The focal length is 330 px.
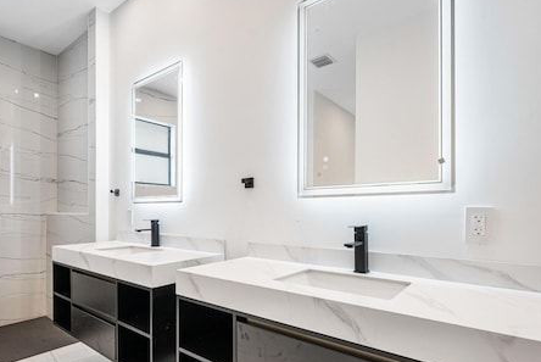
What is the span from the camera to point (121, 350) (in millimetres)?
1771

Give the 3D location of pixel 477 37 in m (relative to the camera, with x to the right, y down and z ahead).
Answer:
(0.75, -0.52, 1.33)

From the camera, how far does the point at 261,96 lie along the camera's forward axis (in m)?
1.90

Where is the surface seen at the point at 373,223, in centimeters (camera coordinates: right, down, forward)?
(45, 19, 149)

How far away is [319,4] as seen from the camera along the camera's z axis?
68.5 inches

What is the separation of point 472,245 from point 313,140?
32.3 inches

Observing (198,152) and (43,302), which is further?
(43,302)

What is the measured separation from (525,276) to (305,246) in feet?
2.76

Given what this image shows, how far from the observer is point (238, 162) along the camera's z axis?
1.97 meters

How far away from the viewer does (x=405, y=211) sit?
1418 millimetres

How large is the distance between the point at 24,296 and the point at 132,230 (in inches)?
69.1

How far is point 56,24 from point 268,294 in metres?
3.43

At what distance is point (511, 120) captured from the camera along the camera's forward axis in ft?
4.09

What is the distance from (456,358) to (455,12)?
124cm

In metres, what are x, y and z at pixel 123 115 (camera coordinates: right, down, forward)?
(-1.27, -0.56, 2.81)

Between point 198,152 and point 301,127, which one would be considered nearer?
point 301,127

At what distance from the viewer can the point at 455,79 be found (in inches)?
53.7

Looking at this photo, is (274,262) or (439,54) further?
(274,262)

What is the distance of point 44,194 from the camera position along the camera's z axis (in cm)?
345

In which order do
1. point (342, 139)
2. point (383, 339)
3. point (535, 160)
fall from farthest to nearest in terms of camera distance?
point (342, 139)
point (535, 160)
point (383, 339)

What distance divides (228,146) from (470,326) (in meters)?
1.53

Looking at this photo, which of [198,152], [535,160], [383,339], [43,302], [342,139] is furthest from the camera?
[43,302]

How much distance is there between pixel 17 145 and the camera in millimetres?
3275
